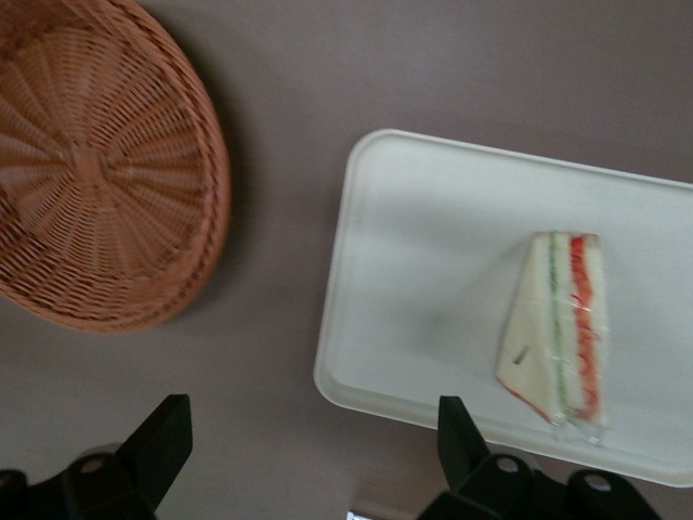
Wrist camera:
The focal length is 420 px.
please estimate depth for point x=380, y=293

38.2 cm

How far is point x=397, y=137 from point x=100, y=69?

25.3 cm

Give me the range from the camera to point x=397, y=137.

33.6 cm

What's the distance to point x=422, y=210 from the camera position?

35.2 cm

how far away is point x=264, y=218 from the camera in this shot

37.7 cm

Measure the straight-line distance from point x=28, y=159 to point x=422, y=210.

36.2 cm

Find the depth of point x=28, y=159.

38.4 cm

